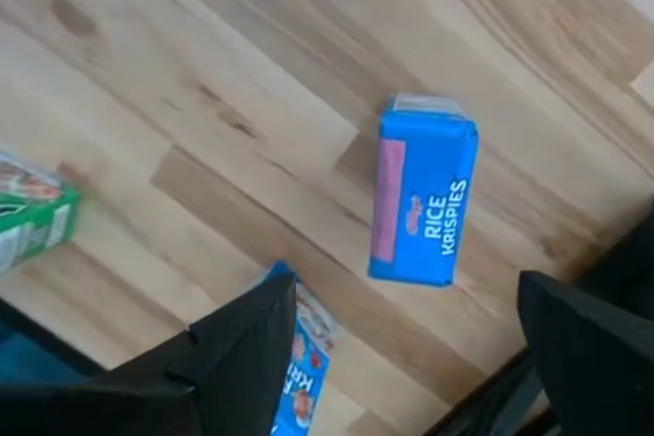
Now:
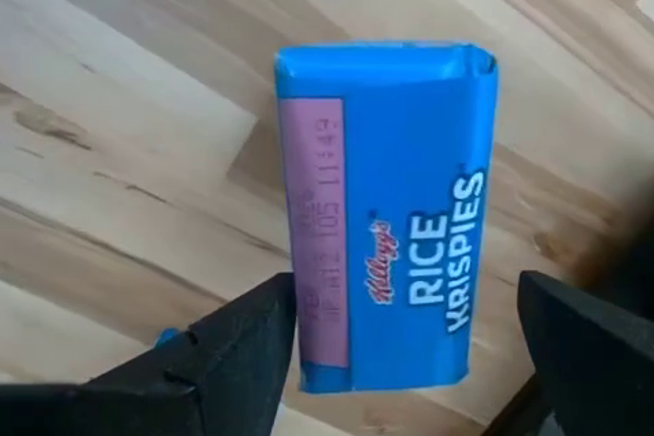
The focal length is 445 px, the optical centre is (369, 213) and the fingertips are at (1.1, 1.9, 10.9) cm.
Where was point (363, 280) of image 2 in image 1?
[404, 221]
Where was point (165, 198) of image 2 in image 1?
[293, 174]
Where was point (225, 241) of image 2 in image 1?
[325, 208]
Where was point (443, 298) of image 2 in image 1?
[440, 236]
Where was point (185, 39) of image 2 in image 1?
[325, 79]
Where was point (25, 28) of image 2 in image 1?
[235, 64]
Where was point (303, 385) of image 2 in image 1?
[369, 272]
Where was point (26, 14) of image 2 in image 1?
[238, 57]
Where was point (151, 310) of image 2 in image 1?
[270, 245]
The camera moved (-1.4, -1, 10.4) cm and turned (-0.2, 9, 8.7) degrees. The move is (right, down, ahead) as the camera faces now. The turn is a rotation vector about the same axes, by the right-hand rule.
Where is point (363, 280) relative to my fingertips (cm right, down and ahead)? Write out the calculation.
Match in image 1: (404, 221)
Lens distortion: small
With the camera's turn undone = (404, 221) rotated by (0.2, -9, -8.7) degrees = (335, 219)
Disparity in y = 219 - 280 = -61 px
Pixels from centre = 219 - 213 = 6 px
Depth = (focal length * move down - pixels from centre * move ahead) / disparity = (445 * (-1) - 6 * 10.4) / (-61) = (-445 - 62.4) / (-61) = -507.4 / (-61) = 8.3 cm
Right of the camera = (x - centre x) * depth / focal length = (363 - 369) * 8.3 / 445 = -0.1 cm
Down from the camera = (y - centre y) * depth / focal length = (280 - 213) * 8.3 / 445 = 1.2 cm
Offset = (right, down, depth) - fingertips = (-0.1, 1.2, 8.3) - (1.1, 1.9, 10.9) = (-1.2, -0.7, -2.6) cm
If I closed now, would that point be between the fingertips? maybe
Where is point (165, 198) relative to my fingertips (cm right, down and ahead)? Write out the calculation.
Match in image 1: (293, 174)
Lens distortion: small
With the camera's turn undone = (293, 174) rotated by (0.2, -9, -8.7) degrees = (213, 189)
Disparity in x = 213 - 165 = 48 px
Pixels from centre = 213 - 369 = -156 px
Depth = (focal length * move right - pixels from centre * move ahead) / disparity = (445 * (-1.4) - (-156) * 10.4) / 48 = (-623 - (-1622.4)) / 48 = 999.4 / 48 = 20.8 cm
Right of the camera = (x - centre x) * depth / focal length = (165 - 369) * 20.8 / 445 = -9.5 cm
Down from the camera = (y - centre y) * depth / focal length = (198 - 213) * 20.8 / 445 = -0.7 cm
Offset = (right, down, depth) - fingertips = (-9.5, -0.7, 20.8) - (1.1, 1.9, 10.9) = (-10.6, -2.6, 9.9) cm
If I closed now, would that point be between the fingertips? no
